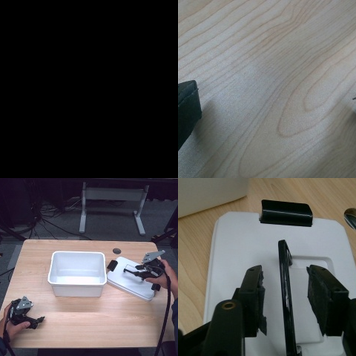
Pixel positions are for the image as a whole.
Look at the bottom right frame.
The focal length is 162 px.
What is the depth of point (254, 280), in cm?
8.5
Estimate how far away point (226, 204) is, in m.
0.237
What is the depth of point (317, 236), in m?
0.212
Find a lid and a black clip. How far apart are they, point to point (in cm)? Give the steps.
Lid: pixel (237, 241), depth: about 18.7 cm
Black clip: pixel (285, 212), depth: about 20.3 cm
Offset in the image plane: about 6.9 cm
Depth offset = 20.3 - 18.7 = 1.6 cm
Straight-line distance = sqrt(offset in the image plane^2 + depth offset^2) = sqrt(6.9^2 + 1.6^2) = 7.1 cm
